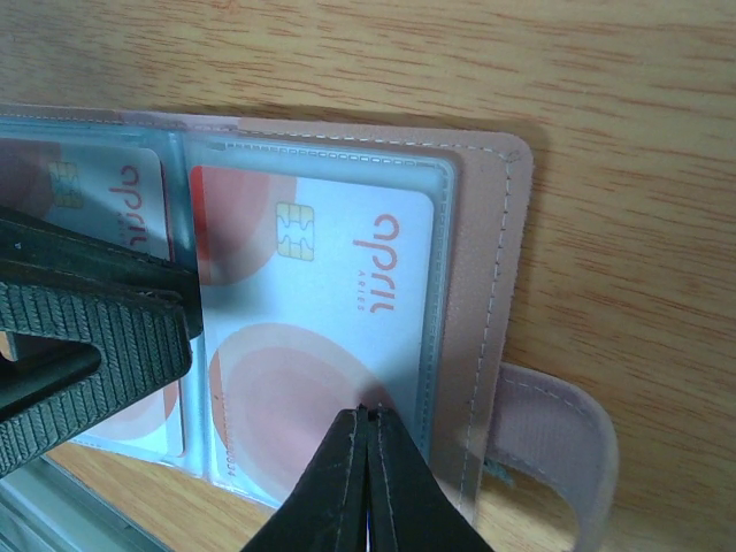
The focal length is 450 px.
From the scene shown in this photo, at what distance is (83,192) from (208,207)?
3.9 centimetres

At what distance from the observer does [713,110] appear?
0.062 metres

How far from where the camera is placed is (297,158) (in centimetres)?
8.6

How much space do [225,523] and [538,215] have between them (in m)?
0.132

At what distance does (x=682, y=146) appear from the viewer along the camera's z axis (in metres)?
0.065

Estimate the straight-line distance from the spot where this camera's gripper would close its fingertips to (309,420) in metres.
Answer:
0.015

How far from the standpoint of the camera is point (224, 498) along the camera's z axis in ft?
0.452

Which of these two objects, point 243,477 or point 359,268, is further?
point 243,477

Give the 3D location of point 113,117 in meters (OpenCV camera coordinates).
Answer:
(-0.060, -0.037, 0.108)

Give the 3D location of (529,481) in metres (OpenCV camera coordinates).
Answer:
(0.033, 0.042, 0.090)

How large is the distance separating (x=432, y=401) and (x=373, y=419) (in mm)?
13

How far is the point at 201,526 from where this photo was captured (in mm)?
148

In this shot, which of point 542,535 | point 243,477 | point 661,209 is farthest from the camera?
point 243,477

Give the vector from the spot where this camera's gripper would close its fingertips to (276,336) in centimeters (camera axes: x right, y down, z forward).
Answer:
(-2.0, -2.0, 0.4)

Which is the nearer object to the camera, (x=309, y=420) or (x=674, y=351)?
(x=674, y=351)

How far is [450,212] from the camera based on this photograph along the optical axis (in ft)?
0.258

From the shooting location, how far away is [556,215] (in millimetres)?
75

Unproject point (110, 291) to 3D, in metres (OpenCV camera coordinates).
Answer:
(-0.046, 0.003, 0.082)

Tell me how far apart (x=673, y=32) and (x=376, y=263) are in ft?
0.185

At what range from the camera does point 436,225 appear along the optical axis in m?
0.080

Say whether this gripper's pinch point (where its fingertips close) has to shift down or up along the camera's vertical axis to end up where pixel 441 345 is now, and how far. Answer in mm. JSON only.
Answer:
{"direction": "up", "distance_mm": 20}

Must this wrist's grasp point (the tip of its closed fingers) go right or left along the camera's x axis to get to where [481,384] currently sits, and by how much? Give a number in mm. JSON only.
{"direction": "right", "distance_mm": 21}

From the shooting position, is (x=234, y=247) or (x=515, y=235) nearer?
(x=515, y=235)

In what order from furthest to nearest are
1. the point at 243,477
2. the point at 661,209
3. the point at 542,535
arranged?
the point at 243,477, the point at 542,535, the point at 661,209

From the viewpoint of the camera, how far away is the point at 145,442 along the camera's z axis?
12.4 cm

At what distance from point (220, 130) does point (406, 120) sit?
0.040 meters
